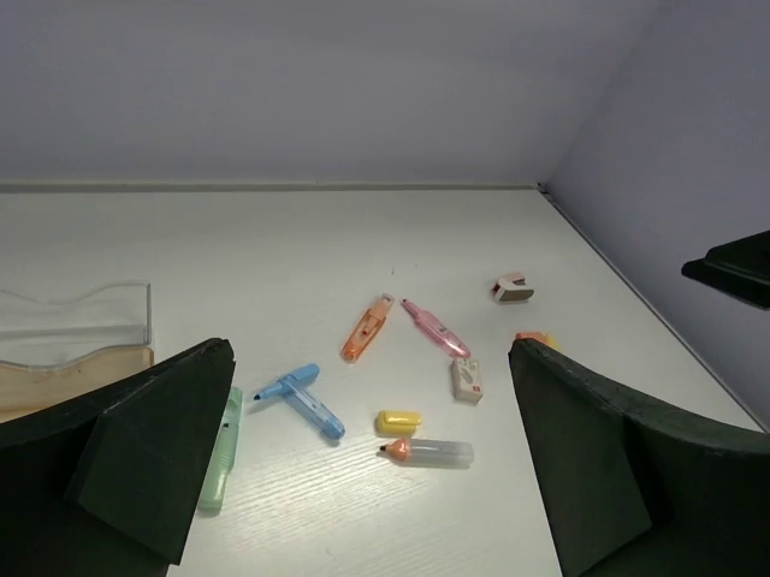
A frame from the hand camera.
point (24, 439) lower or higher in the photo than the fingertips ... lower
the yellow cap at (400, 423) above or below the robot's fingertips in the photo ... below
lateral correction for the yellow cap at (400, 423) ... right
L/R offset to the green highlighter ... left 14.4 cm
